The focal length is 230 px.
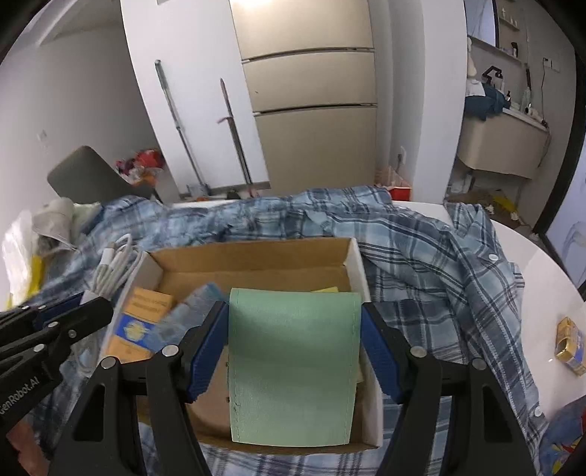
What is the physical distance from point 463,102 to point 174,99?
173.8cm

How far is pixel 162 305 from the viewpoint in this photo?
18.4 cm

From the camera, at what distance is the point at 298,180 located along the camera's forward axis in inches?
43.52

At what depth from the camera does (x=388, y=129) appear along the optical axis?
1337 mm

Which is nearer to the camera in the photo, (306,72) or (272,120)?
(306,72)

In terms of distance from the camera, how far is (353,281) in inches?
8.14

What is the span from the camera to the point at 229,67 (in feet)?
3.559

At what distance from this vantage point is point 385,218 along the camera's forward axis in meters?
0.248

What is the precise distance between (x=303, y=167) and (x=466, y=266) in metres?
0.956

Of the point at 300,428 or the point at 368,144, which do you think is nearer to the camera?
the point at 300,428

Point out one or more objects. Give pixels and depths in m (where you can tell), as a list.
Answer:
- small gold-and-blue packet [570, 345]
- round white table [547, 265]
- rumpled blue plaid shirt [441, 257]: 0.200 m

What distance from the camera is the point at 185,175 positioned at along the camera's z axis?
1674 mm

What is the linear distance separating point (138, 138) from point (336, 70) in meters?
2.996

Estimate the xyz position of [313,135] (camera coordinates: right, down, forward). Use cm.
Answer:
(8.9, -44.4, 92.7)

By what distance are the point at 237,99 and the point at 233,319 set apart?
4.920ft

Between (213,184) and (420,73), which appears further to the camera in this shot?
(213,184)

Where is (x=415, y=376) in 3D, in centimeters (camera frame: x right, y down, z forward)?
(4.2, 4.6, 5.9)

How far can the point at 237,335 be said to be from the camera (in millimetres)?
110
